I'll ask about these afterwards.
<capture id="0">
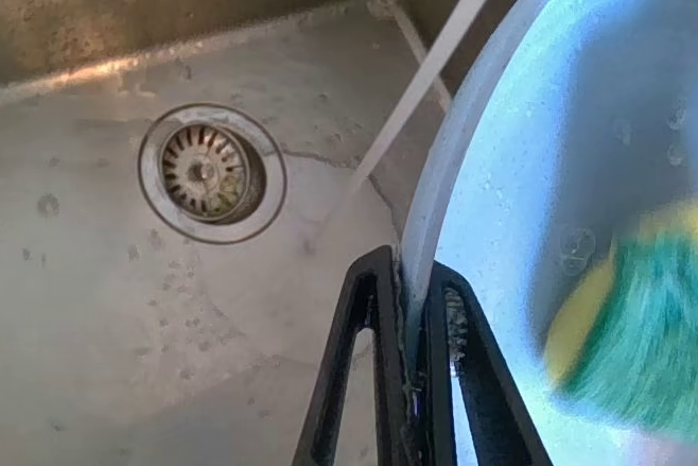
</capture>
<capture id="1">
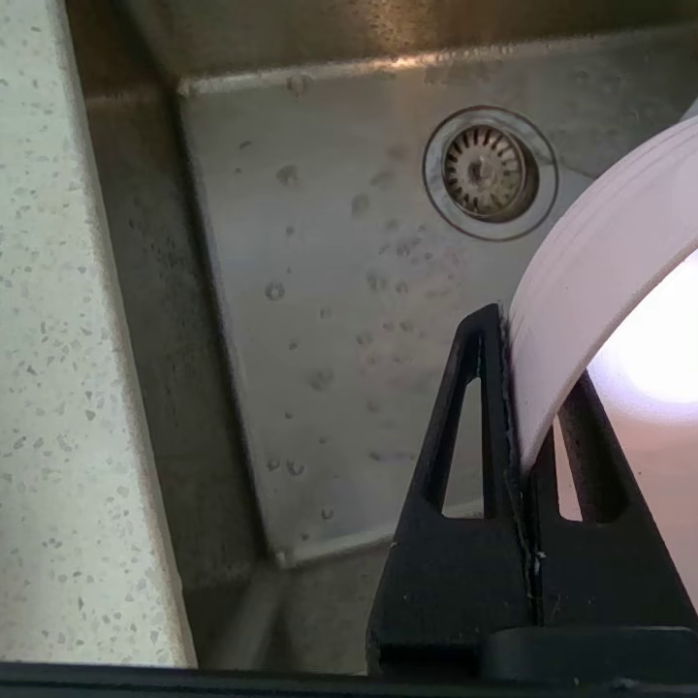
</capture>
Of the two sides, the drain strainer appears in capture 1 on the right.
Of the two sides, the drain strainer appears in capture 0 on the left.
